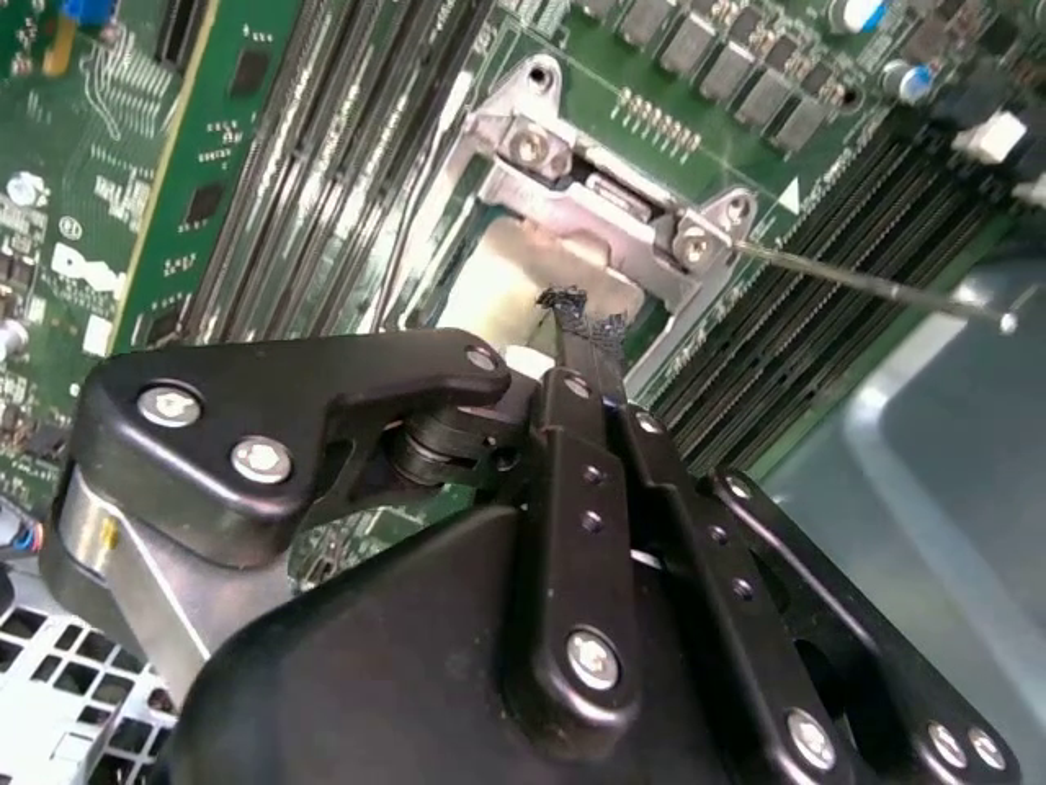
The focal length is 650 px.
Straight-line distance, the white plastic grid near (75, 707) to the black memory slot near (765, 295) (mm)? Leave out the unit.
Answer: 265
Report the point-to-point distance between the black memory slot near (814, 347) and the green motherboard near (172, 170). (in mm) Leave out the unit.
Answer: 156
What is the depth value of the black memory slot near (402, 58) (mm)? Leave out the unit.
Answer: 137
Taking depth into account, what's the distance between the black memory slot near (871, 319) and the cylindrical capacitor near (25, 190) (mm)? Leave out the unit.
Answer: 212
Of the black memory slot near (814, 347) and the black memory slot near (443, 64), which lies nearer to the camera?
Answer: black memory slot near (443, 64)
